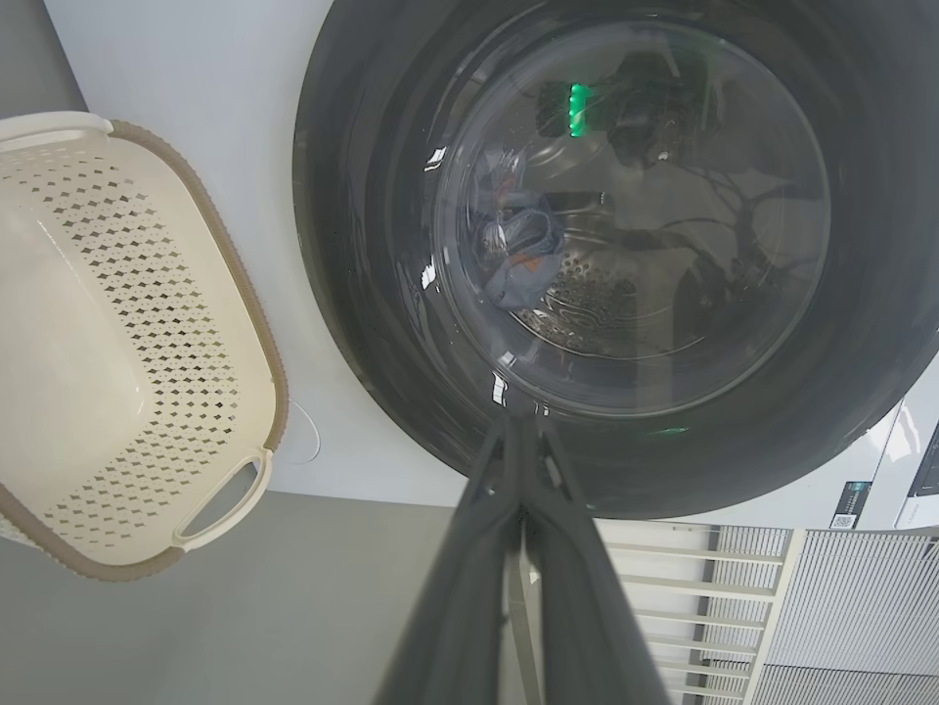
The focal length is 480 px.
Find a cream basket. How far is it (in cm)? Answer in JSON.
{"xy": [98, 388], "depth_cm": 41.0}
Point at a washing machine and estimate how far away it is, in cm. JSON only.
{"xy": [806, 163], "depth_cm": 31.7}
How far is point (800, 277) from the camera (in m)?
0.345
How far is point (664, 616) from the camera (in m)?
0.595
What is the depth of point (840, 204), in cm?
31.3
